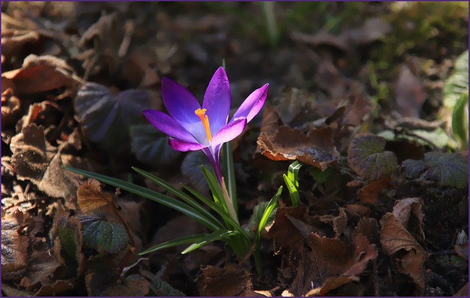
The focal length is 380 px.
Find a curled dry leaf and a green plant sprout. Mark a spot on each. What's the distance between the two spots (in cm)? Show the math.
Curled dry leaf: at (298, 144), depth: about 20.3 cm
Green plant sprout: at (293, 182), depth: about 18.8 cm
Gap in the image plane: about 1.9 cm
Depth gap = 20.3 - 18.8 = 1.5 cm
Total distance = sqrt(gap in the image plane^2 + depth gap^2) = sqrt(1.9^2 + 1.5^2) = 2.4 cm
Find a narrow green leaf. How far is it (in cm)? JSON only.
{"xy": [150, 196], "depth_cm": 19.2}
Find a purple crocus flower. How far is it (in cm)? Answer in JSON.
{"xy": [204, 118], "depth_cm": 17.4}
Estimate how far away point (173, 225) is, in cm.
22.0
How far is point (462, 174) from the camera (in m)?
0.188
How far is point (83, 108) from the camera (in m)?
0.235
